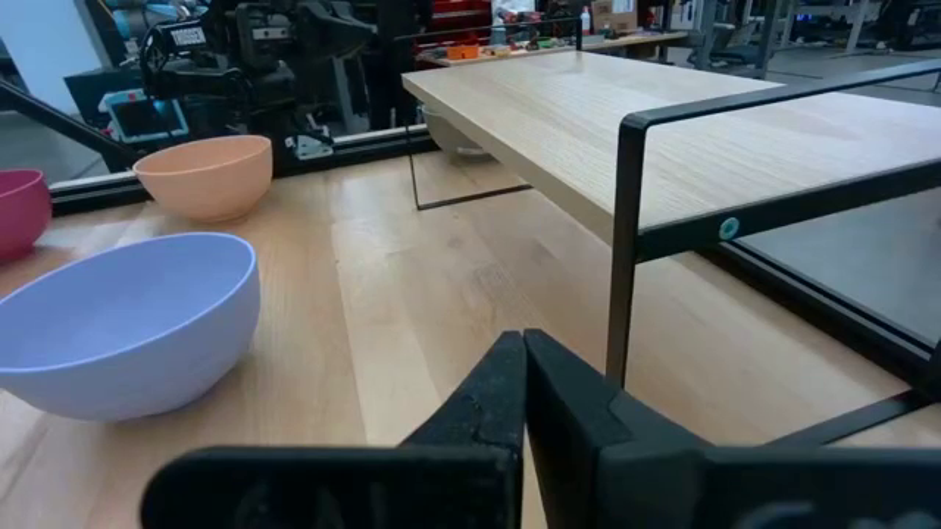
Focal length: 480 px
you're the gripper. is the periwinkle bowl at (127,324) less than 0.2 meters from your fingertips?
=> no
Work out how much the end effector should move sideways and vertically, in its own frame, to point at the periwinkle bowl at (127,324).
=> 0.256 meters to the left, 0.098 meters down
